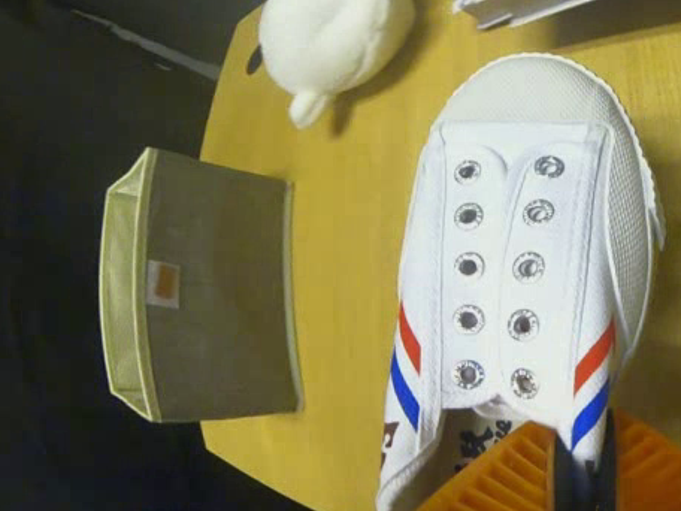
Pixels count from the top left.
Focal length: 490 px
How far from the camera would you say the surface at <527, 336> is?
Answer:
Approx. 12.4 centimeters.
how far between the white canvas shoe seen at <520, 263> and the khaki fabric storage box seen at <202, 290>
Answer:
Approx. 37.6 centimeters.
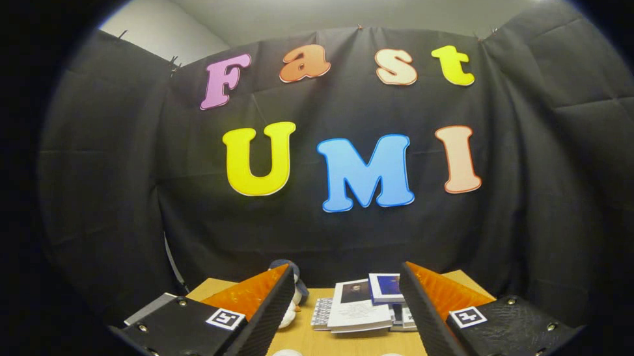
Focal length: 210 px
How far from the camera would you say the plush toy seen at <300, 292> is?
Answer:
Approx. 63.3 centimeters.
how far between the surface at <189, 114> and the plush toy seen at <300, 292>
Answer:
Approx. 113.0 centimeters.
